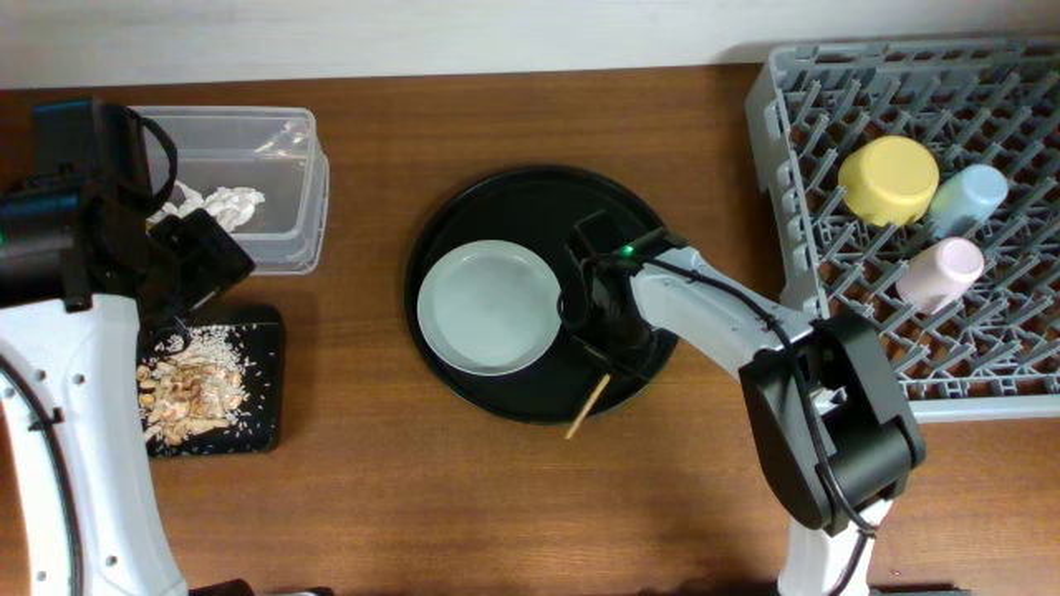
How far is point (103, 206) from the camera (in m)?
0.398
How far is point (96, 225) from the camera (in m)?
0.395
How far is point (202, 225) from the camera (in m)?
0.602
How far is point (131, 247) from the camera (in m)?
0.421
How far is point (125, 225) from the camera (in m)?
0.418
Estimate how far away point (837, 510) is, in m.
0.493
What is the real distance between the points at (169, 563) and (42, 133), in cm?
26.2
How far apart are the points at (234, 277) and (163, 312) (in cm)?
7.2
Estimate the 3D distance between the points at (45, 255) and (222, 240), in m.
0.218
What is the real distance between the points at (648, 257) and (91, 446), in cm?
44.6
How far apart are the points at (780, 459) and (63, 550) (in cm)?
42.0
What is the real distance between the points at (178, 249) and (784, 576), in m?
0.575
